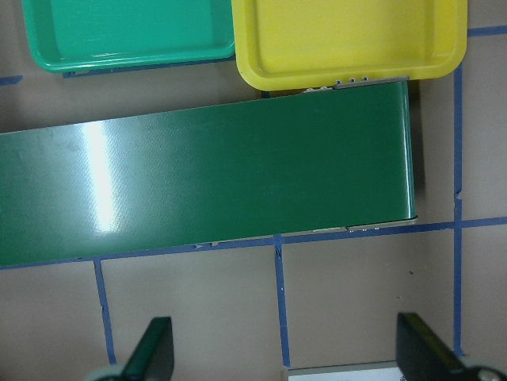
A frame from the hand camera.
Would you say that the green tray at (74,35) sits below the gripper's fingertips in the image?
no

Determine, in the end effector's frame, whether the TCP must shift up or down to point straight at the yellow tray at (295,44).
up

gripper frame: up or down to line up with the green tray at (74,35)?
up

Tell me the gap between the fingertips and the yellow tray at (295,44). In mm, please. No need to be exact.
376

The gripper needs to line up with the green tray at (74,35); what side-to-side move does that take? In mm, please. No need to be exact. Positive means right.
-233

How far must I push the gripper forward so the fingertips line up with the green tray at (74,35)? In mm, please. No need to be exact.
313

